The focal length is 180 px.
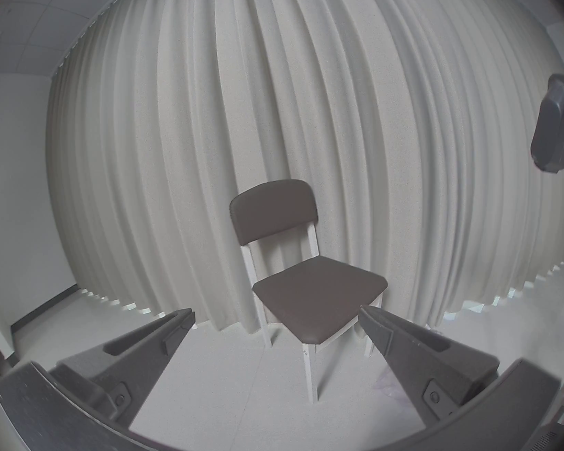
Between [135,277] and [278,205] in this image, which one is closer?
[278,205]

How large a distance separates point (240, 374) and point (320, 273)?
2.018 feet

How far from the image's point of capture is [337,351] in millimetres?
740

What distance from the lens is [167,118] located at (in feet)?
2.143

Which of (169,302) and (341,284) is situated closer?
(341,284)

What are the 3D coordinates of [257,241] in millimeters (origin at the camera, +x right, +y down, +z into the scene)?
(-117, 77, 845)

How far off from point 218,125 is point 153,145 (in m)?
0.357

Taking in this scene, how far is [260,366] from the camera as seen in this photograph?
715 mm

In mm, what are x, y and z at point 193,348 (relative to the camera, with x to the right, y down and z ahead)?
(-495, 709, 826)

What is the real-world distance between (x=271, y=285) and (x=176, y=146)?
734 millimetres

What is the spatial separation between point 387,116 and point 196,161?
32.25 inches

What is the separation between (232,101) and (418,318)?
4.493 ft

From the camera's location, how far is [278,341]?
863mm

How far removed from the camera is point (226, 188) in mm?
742

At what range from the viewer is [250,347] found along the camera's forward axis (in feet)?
2.733

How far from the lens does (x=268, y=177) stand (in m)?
0.731

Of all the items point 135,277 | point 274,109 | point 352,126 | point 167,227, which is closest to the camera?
point 352,126

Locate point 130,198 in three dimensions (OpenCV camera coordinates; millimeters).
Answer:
(-857, -152, 800)

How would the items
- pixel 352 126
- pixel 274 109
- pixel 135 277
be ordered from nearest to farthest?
pixel 352 126, pixel 274 109, pixel 135 277

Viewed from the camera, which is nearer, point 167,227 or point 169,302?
point 167,227

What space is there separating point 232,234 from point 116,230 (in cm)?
90.8

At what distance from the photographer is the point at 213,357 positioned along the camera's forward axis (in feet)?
2.518

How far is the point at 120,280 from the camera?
1.066 meters
